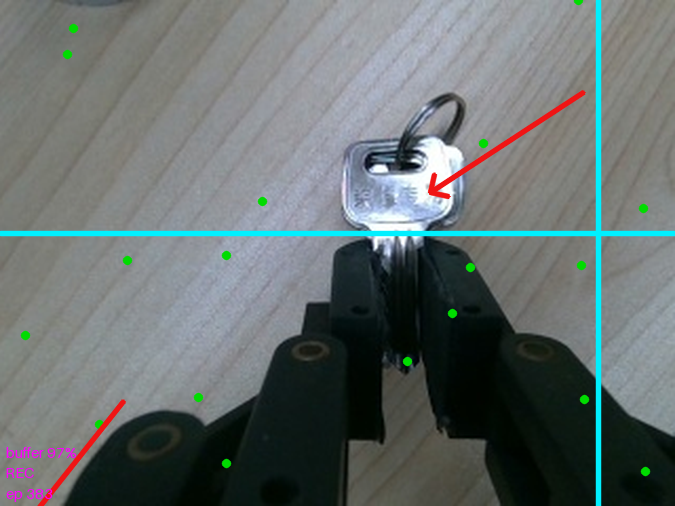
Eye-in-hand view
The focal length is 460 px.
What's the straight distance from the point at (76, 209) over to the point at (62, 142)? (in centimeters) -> 1.8 centimeters
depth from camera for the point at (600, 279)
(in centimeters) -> 10.9 centimeters
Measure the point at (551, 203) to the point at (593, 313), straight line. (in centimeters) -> 2.9 centimeters
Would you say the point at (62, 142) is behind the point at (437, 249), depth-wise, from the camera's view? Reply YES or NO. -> YES
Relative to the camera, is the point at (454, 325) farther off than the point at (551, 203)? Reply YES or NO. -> NO
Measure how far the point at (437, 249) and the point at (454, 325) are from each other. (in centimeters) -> 2.1 centimeters
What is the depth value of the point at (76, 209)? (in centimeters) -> 11.9 centimeters
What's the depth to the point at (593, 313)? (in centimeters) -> 11.0 centimeters
